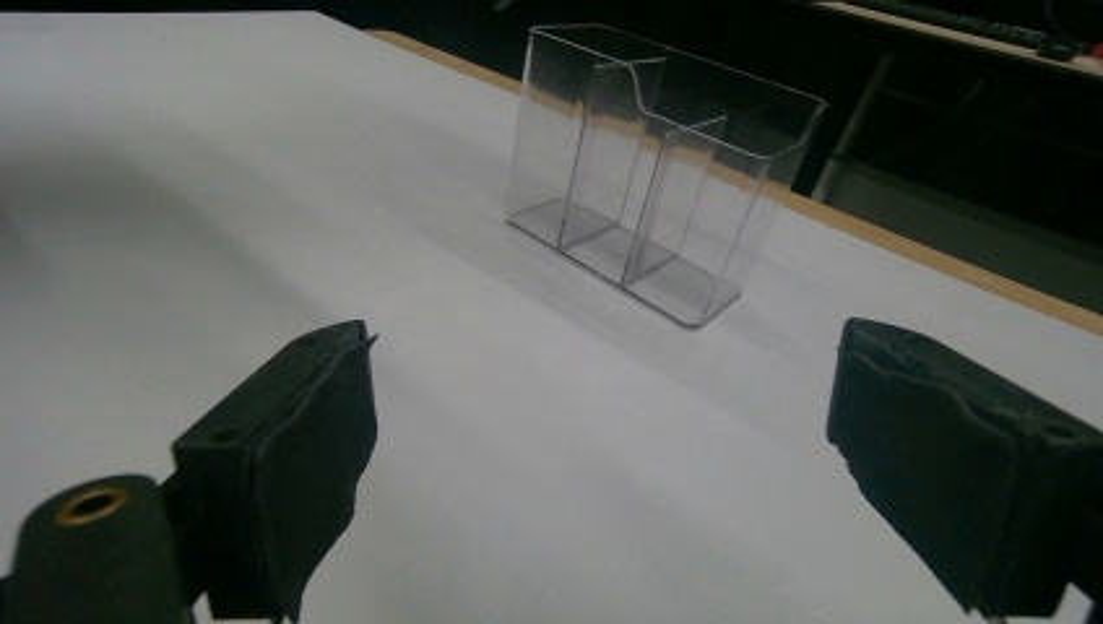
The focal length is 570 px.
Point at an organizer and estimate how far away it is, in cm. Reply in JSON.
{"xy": [659, 146], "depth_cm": 23.3}
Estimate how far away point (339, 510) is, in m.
0.079
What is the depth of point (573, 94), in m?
0.257
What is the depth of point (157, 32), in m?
0.475
